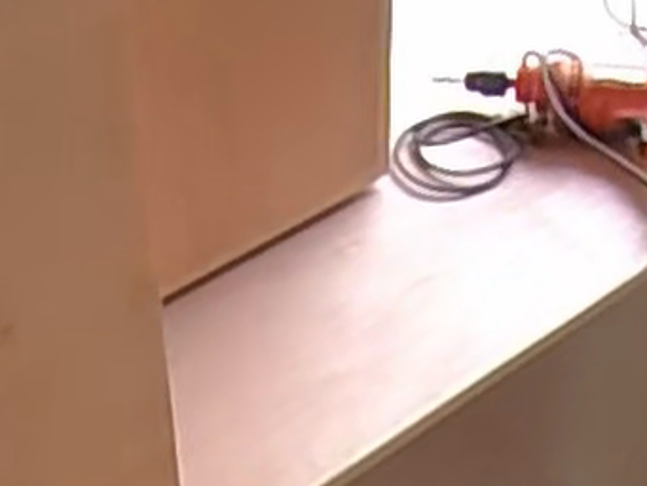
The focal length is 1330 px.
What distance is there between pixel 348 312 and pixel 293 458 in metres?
0.188

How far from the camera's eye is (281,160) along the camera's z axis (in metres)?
1.262

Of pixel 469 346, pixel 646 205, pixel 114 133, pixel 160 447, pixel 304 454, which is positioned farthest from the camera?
pixel 646 205

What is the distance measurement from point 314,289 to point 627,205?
0.324 m

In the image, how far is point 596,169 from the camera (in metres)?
1.343

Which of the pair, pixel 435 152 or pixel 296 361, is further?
pixel 435 152

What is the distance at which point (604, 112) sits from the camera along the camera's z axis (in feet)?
4.515

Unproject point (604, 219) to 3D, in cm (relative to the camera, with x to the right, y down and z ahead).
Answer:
(27.4, -2.3, 128.4)

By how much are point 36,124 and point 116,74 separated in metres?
0.065

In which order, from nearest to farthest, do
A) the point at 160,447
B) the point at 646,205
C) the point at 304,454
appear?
1. the point at 160,447
2. the point at 304,454
3. the point at 646,205

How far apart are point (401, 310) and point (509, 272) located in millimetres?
113

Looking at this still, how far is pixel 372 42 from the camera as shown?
127.8cm

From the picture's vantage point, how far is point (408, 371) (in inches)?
44.13

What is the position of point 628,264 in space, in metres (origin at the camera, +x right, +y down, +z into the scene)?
(0.288, 0.021, 1.243)

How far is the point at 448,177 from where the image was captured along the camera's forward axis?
1.377 m

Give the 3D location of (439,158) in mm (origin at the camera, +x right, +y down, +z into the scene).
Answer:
(120, -88, 1381)

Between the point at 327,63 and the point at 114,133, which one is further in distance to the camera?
the point at 327,63

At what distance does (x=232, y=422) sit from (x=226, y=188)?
23.0 cm

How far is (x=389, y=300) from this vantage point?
1207 mm

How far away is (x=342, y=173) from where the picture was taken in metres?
1.313

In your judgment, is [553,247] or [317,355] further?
[553,247]

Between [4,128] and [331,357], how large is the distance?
51.7 centimetres

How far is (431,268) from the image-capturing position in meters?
1.243
